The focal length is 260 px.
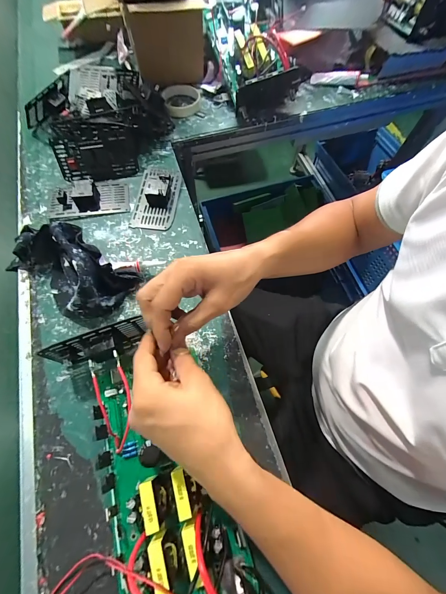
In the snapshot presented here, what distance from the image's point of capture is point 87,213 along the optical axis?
43.4 centimetres

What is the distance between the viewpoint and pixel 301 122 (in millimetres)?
568

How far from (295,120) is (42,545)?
31.11 inches

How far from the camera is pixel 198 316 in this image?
0.790 feet

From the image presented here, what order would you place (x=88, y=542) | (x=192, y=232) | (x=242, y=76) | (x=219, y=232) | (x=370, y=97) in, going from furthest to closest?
1. (x=219, y=232)
2. (x=370, y=97)
3. (x=242, y=76)
4. (x=192, y=232)
5. (x=88, y=542)

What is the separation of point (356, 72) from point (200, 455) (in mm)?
794

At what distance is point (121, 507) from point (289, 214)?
3.582 feet

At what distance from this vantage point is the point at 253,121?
0.538 metres

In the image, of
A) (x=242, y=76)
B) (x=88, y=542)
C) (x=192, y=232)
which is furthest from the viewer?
(x=242, y=76)

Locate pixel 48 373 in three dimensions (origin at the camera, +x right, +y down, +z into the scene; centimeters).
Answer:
(-22.6, 10.0, 33.3)

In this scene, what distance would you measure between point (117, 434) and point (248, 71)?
2.182 ft

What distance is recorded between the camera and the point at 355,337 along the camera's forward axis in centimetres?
35.1

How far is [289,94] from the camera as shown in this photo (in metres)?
0.530

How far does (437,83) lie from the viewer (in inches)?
23.18

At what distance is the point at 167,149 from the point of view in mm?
507

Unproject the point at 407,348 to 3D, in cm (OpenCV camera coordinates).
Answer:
(19.4, 5.4, 27.0)

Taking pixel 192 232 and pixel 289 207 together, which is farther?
pixel 289 207

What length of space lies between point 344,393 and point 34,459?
0.394m

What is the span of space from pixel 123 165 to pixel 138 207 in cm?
9.5

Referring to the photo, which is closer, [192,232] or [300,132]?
[192,232]

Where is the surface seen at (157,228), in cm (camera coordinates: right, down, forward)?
(-11.0, -11.5, 43.0)

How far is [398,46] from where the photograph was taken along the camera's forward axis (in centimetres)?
54.8

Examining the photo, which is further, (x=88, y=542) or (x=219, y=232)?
(x=219, y=232)
